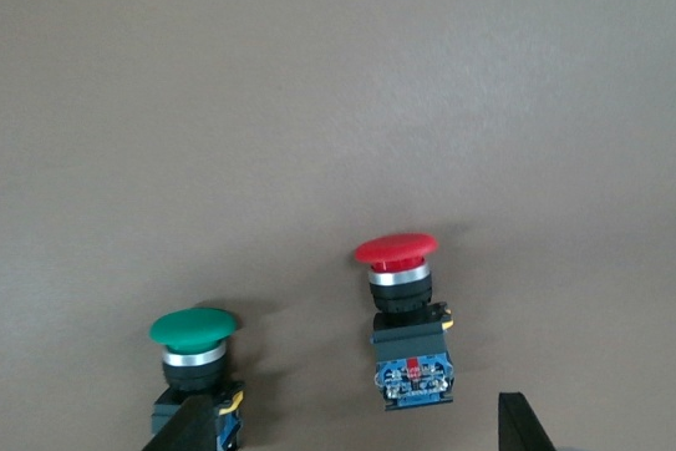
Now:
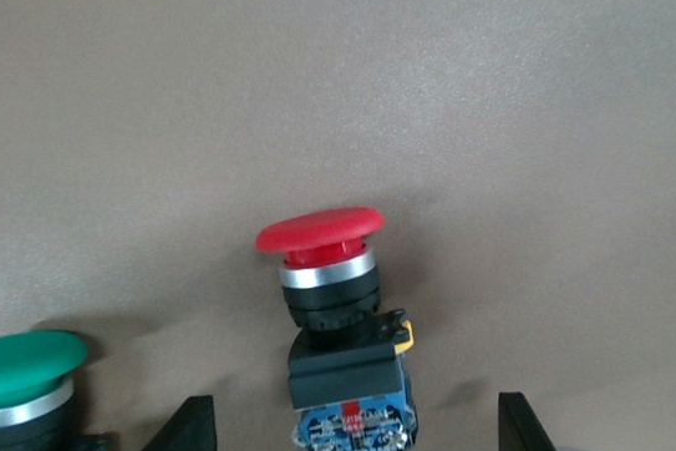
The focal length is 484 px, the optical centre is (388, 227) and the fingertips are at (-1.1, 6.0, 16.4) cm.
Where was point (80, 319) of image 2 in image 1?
[229, 301]
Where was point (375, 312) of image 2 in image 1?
[429, 302]
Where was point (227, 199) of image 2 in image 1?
[331, 224]
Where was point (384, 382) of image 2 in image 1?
[433, 347]
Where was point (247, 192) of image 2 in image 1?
[344, 220]
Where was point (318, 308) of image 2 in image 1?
[393, 298]
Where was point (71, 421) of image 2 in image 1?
[225, 368]
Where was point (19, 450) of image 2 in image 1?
[200, 382]
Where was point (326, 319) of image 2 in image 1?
[400, 305]
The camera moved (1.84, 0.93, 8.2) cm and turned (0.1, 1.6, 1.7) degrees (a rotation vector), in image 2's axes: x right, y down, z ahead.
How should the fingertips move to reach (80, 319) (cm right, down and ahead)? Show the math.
In image 1: (229, 301)
Lens distortion: small
Corrected for the turn = (229, 301) rotated by (-0.1, -1.6, -1.7) degrees = (216, 308)
Parallax in x = 216 − 80 = 136 px
Pixels from centre = 216 − 388 = -172 px
Depth = (focal length × move right − pixels from centre × move ahead) / parallax = (484 × 1.84 − (-172) × 8.2) / 136 = (890.56 − (-1410.4)) / 136 = 2300.96 / 136 = 16.9 cm
Right of the camera ≈ -10.9 cm
Down from the camera ≈ 3.3 cm
From the fingertips = (right, down, depth) − fingertips = (-10.9, 3.3, 16.9) − (-1.1, 6.0, 16.4) = (-9.8, -2.7, 0.5) cm
If I closed now, would that point be between the fingertips? no
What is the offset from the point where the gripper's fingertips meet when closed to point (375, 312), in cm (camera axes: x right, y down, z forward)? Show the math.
In image 1: (429, 302)
Lens distortion: small
Corrected for the turn = (429, 302) rotated by (-0.1, -1.6, -1.7) degrees = (418, 302)
Parallax in x = 418 − 375 = 43 px
Pixels from centre = 418 − 388 = 30 px
Depth = (focal length × move right − pixels from centre × move ahead) / parallax = (484 × 1.84 − 30 × 8.2) / 43 = (890.56 − 246) / 43 = 644.56 / 43 = 15.0 cm
Right of the camera = (x − centre x) × depth / focal length = (375 − 388) × 15.0 / 484 = -0.4 cm
Down from the camera = (y − centre y) × depth / focal length = (312 − 227) × 15.0 / 484 = 2.6 cm
From the fingertips = (right, down, depth) − fingertips = (-0.4, 2.6, 15.0) − (-1.1, 6.0, 16.4) = (0.7, -3.4, -1.4) cm
If I closed now, would that point be between the fingertips? no
